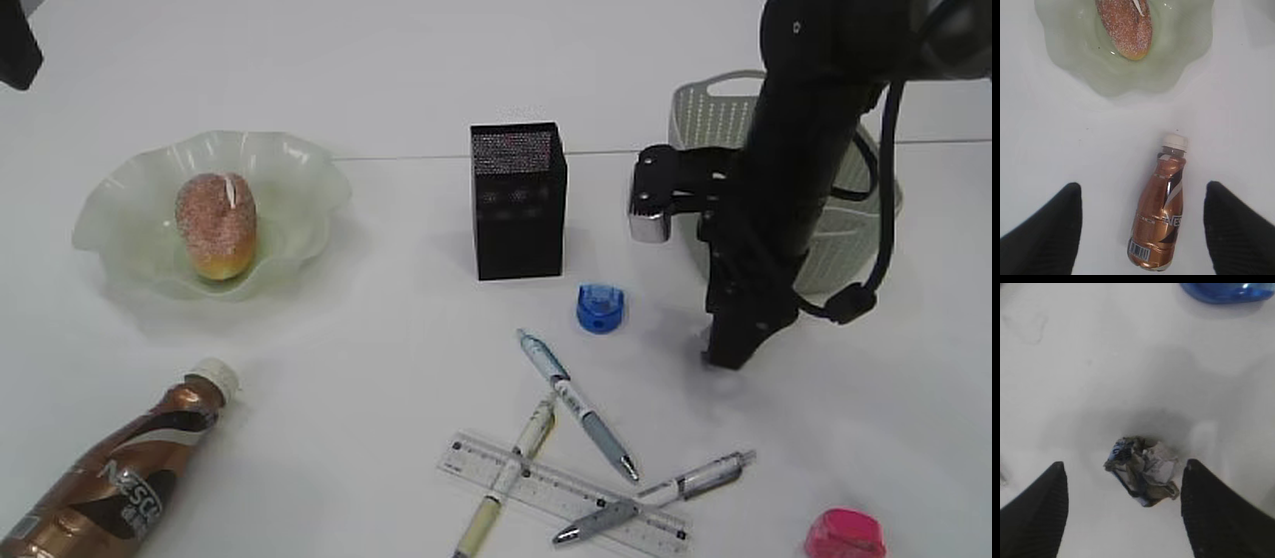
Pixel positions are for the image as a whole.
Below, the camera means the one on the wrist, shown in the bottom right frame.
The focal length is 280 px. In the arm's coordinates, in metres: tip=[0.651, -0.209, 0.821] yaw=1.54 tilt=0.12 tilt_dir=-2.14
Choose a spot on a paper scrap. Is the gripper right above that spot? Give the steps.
Paper scrap: pixel (1143, 468)
Where the gripper would land: (1124, 459)
Error right in the image ~ 0.009 m
Error up in the image ~ -0.004 m
Image right, in the arm's axes = (cos(yaw), sin(yaw)) = (cos(1.54), sin(1.54)) = (0.031, 1.000)
Image up, in the arm's axes = (-sin(yaw), cos(yaw)) = (-1.000, 0.031)
Move = error right * image right + error up * image up = 0.009 * (0.031, 1.000) + (-0.004) * (-1.000, 0.031) = (0.004, 0.009) m
Goal = tip + move = (0.651, -0.209) + (0.004, 0.009) = (0.655, -0.200) m
Distance to move = sqrt(0.004**2 + 0.009**2) = 0.010 m
Lined up (within 0.02 m)? 0.010 < 0.02, so yes
